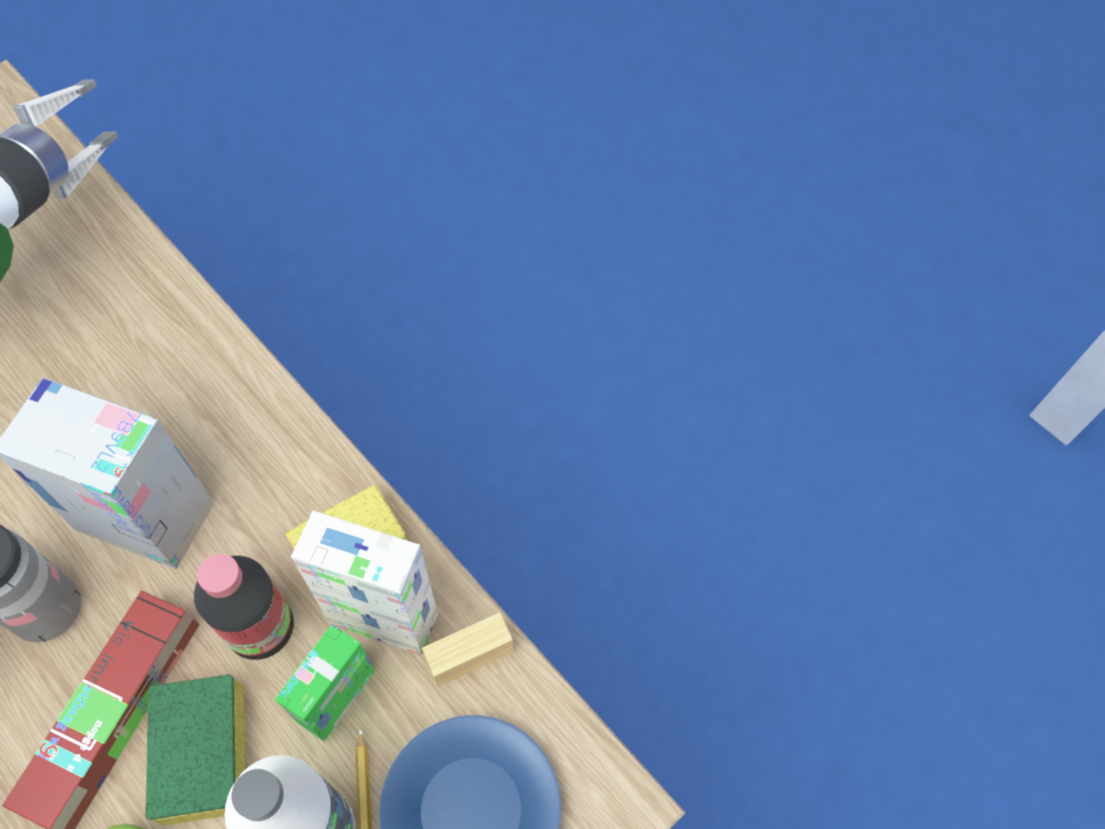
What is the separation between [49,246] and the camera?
109.1 cm

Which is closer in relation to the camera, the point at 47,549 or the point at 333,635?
the point at 333,635

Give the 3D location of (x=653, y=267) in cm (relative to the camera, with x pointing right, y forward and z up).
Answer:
(19.9, 208.3, 29.0)

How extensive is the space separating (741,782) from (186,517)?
105.4 cm

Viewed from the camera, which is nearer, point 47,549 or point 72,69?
point 47,549

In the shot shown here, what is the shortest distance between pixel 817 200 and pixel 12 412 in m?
1.637

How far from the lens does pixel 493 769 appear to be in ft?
2.789

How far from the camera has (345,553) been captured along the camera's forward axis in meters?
0.762

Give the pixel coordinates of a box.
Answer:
[367,581]

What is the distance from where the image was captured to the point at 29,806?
796mm

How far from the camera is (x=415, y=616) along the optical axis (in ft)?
2.709

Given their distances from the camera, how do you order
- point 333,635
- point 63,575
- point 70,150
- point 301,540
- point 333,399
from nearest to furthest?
point 301,540
point 333,635
point 63,575
point 70,150
point 333,399

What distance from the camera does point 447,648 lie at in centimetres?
86.2

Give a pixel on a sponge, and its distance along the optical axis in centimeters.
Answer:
(193, 748), 82.0 centimeters

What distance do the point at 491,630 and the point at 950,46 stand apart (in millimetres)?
2054

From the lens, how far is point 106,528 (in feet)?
2.917

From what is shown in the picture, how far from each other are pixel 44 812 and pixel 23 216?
0.503m

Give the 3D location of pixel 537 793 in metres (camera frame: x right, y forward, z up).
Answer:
(-0.012, 0.835, -0.300)

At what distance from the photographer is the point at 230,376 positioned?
1.022m
